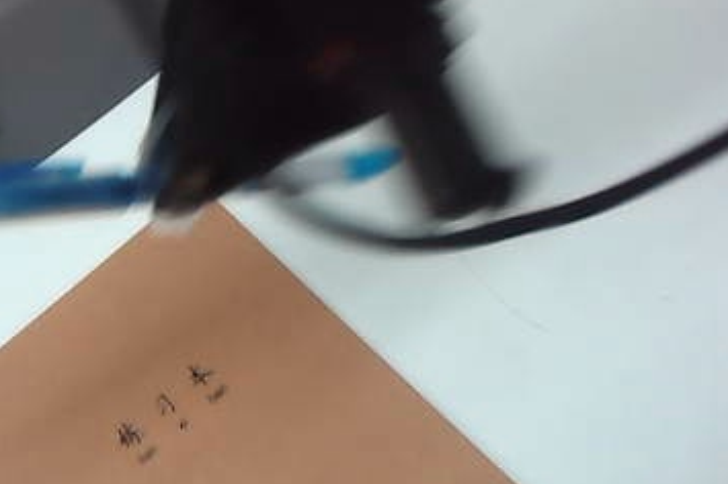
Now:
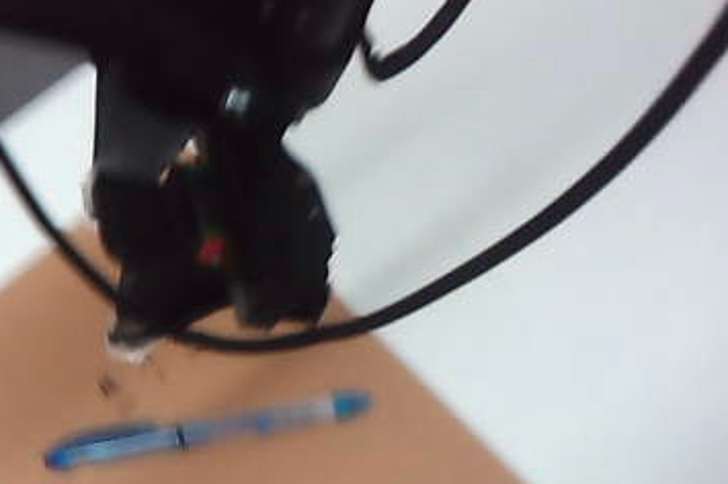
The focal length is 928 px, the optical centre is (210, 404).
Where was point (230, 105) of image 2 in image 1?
moved
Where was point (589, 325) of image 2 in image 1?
[621, 359]
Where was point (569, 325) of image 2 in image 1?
[600, 360]
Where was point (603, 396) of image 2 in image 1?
[639, 434]
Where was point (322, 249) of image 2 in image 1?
moved
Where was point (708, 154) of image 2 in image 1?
out of view
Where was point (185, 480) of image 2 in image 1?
out of view
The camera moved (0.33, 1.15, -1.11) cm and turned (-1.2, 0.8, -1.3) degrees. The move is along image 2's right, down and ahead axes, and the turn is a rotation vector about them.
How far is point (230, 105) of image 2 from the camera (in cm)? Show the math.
Match in image 1: it moved, so can't triangulate
Depth ≈ 23.5 cm
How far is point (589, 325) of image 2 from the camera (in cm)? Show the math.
Match in image 1: (621, 359)
Lens distortion: small
Corrected for the turn = (621, 359) rotated by (1.2, -0.8, 1.3) degrees = (607, 349)
Parallax in y = 349 - 325 = 24 px
Pixels from centre = 349 - 404 = -55 px
Depth = (focal length · move down - pixels from centre · move ahead) / parallax = (928 · 1.15 - (-55) · (-1.11)) / 24 = (1067.2 - 61.05) / 24 = 1006.15 / 24 = 41.9 cm
